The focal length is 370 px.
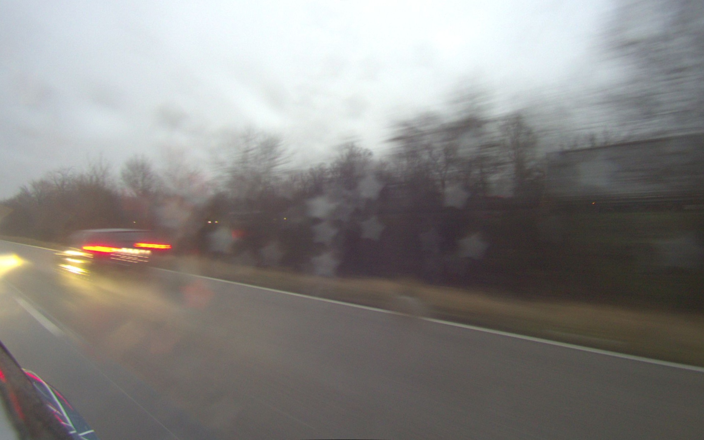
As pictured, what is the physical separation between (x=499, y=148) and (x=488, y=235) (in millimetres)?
2441

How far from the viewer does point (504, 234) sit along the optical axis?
32.8ft

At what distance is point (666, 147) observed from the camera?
8884 mm

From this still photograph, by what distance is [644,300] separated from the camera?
730 centimetres

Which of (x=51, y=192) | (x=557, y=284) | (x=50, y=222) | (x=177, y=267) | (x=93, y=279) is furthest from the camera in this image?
(x=51, y=192)

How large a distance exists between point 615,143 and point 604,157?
1.37 metres

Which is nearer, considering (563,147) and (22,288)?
(563,147)

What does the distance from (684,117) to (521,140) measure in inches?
130

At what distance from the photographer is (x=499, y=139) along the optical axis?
34.2 feet

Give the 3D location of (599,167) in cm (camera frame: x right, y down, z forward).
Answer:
(545, -107, 788)

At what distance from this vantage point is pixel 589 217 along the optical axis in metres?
8.18

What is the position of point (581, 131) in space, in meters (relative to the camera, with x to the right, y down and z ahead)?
(5.12, -1.85, 7.97)

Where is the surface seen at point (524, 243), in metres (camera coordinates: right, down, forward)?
(4.20, 0.57, 8.66)

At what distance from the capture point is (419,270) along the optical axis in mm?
12370

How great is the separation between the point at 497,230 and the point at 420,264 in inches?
138

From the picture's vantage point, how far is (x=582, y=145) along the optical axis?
26.2ft

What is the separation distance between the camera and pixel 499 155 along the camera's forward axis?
10.1 m

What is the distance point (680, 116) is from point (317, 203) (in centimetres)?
1184

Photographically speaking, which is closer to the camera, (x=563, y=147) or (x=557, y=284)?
(x=563, y=147)

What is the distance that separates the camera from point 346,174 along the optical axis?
1251 cm

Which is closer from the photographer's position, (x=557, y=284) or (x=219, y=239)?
(x=557, y=284)

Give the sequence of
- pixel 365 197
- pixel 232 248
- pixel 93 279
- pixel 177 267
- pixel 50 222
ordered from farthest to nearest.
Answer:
pixel 50 222 > pixel 232 248 > pixel 365 197 > pixel 93 279 > pixel 177 267

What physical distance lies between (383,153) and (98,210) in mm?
27892
